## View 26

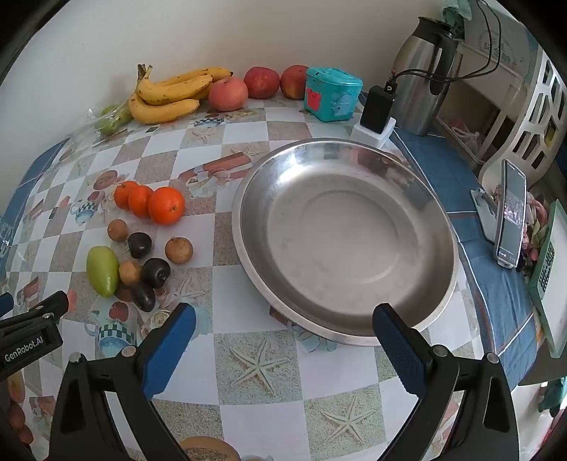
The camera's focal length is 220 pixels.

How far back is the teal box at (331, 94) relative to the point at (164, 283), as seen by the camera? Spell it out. Ten centimetres
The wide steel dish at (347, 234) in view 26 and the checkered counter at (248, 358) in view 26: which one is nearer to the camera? The checkered counter
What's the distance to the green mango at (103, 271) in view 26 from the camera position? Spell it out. Fifteen centimetres
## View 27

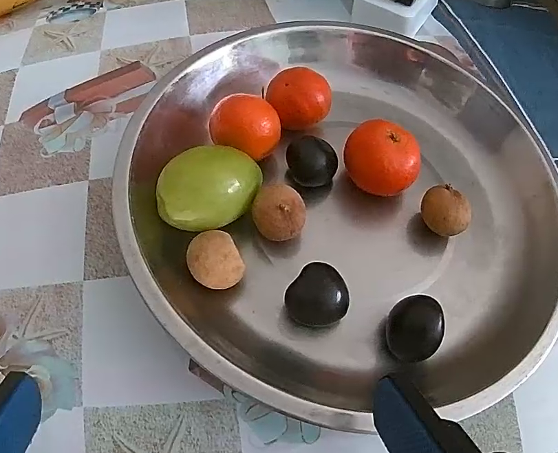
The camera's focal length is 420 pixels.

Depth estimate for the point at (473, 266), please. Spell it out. Twenty centimetres
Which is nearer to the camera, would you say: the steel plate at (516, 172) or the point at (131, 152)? The point at (131, 152)
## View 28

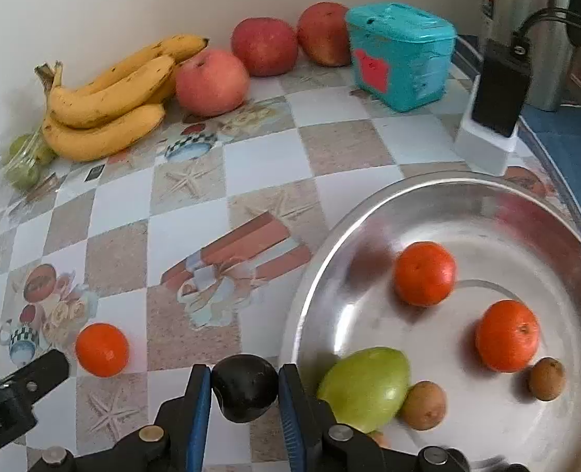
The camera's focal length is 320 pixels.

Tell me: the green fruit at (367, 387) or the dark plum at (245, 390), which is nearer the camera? The dark plum
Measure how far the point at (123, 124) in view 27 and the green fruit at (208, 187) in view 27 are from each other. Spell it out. Ten centimetres
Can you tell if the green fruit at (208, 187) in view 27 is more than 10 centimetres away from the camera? Yes
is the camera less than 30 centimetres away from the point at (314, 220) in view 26 Yes
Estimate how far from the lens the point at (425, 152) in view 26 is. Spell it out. Thirty-two centimetres
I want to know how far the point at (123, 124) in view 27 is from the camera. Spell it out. Twenty-four centimetres
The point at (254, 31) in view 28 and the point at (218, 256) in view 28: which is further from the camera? The point at (254, 31) in view 28
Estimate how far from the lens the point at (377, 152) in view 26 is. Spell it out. Twenty-four centimetres
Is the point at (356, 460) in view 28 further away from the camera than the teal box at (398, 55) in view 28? No
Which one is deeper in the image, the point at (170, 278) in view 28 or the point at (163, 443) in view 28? The point at (170, 278) in view 28
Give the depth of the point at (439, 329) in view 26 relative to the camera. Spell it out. Seventeen centimetres
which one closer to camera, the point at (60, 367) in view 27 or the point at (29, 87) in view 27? The point at (60, 367) in view 27
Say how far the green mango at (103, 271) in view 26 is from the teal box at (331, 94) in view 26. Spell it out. Thirty-eight centimetres
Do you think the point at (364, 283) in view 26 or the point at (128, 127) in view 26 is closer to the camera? The point at (364, 283) in view 26
